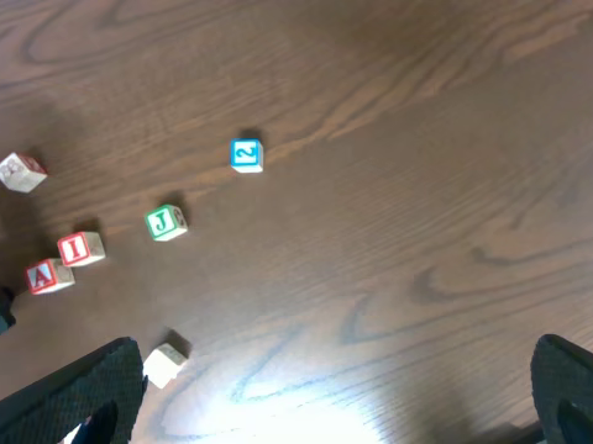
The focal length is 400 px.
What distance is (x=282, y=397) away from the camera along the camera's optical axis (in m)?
0.445

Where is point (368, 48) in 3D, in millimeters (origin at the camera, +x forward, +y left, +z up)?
(465, -86, 205)

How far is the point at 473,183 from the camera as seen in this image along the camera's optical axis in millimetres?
440

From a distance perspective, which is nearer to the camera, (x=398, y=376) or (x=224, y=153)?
(x=398, y=376)

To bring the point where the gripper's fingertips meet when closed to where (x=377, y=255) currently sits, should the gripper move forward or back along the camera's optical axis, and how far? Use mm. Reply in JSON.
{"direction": "forward", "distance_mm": 351}

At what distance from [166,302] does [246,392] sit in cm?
13.5

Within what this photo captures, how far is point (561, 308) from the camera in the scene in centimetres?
42.0

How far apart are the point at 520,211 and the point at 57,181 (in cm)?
53.6

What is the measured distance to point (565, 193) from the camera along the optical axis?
42.9 centimetres

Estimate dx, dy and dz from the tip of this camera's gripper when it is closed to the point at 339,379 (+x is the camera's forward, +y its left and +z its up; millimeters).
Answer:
(345, -40, -139)

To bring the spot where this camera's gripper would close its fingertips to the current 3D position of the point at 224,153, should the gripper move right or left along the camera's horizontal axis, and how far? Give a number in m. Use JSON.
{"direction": "left", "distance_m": 0.090}

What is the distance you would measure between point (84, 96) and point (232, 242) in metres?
0.250

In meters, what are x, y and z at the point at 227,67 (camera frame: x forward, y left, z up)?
(0.481, 0.080, 0.183)

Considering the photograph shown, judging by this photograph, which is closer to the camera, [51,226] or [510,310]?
[510,310]

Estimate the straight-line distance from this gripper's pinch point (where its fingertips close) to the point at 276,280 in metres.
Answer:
0.364

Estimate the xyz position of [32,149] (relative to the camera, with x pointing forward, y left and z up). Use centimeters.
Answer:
(49.7, 30.9, 8.5)

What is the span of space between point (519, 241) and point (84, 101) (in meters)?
0.531

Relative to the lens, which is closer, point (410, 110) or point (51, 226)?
point (410, 110)

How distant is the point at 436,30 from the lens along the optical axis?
0.458 metres

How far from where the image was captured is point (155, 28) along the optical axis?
0.494 m

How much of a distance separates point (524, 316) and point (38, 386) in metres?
0.466

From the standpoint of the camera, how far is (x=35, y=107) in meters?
0.501

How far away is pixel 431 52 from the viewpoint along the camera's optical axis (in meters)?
0.457

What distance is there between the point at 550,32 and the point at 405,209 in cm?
27.3

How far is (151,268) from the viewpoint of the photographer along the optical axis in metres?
0.471
